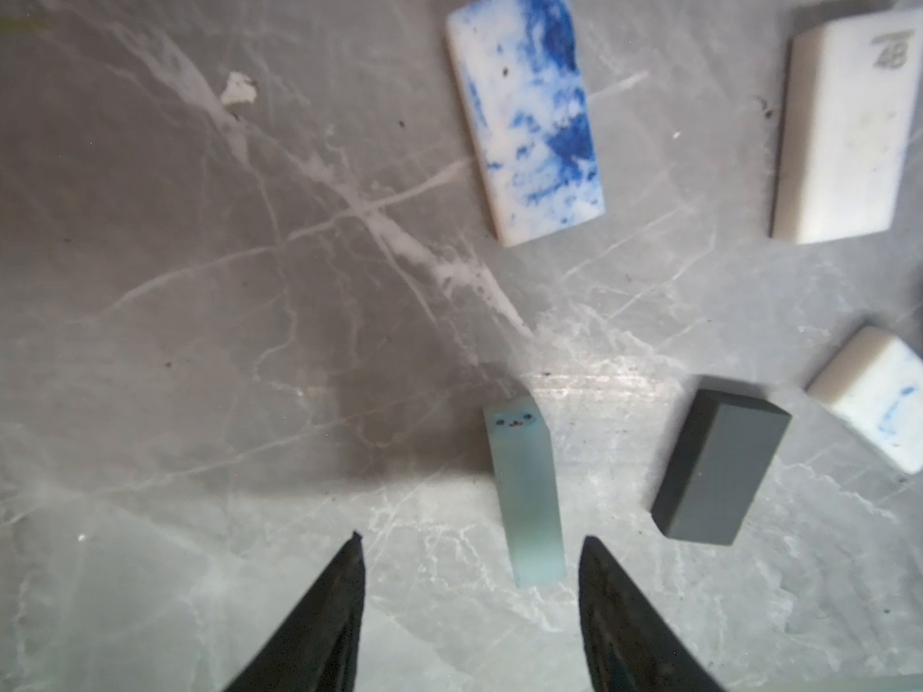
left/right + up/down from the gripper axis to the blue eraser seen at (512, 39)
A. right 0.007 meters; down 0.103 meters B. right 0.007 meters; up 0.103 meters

B

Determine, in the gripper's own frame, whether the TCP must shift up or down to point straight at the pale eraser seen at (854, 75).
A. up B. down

A

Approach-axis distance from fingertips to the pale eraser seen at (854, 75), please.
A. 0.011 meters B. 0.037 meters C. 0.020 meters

B

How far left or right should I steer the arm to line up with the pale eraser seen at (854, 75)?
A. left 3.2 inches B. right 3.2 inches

B

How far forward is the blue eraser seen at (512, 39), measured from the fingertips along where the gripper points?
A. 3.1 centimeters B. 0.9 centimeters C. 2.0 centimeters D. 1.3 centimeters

A

